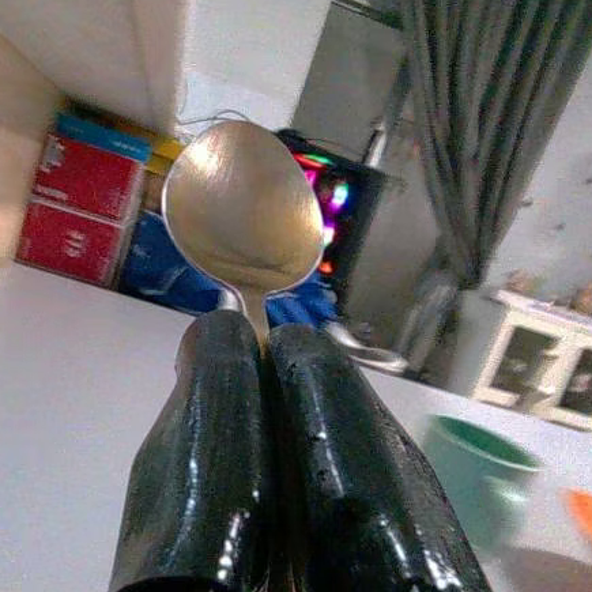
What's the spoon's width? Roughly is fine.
approximately 4 cm
